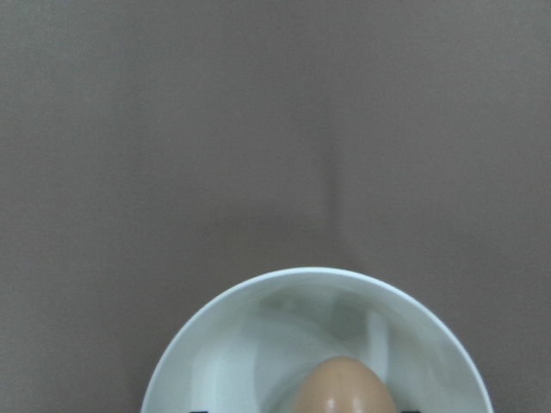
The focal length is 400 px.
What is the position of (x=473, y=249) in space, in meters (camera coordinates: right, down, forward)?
(0.087, 0.018, 0.177)

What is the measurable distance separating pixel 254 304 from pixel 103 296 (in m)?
0.072

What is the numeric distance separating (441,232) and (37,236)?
187 mm

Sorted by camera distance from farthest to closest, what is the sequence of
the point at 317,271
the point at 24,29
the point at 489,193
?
1. the point at 24,29
2. the point at 489,193
3. the point at 317,271

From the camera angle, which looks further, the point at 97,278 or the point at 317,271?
the point at 97,278

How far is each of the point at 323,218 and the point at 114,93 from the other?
4.59 inches

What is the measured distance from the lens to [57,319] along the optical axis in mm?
186

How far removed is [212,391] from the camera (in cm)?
17.3

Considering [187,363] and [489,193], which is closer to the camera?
[187,363]

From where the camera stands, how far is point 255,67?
7.46 inches

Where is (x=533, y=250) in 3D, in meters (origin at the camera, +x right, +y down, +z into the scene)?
(0.113, 0.018, 0.175)

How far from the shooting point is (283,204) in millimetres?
184

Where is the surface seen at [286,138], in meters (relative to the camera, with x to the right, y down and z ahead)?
(0.005, -0.033, 0.186)

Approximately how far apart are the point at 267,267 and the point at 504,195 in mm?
110

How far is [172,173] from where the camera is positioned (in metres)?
0.188

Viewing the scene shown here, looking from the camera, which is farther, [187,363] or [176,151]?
[176,151]

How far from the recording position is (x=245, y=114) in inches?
7.41

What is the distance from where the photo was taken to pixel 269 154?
0.610ft

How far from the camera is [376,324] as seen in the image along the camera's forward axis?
0.170 m

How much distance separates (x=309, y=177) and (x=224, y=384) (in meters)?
0.099

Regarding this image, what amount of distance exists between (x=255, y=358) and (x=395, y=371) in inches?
2.37

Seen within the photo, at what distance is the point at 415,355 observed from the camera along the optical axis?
161mm

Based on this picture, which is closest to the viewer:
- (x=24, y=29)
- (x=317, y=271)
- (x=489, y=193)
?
(x=317, y=271)
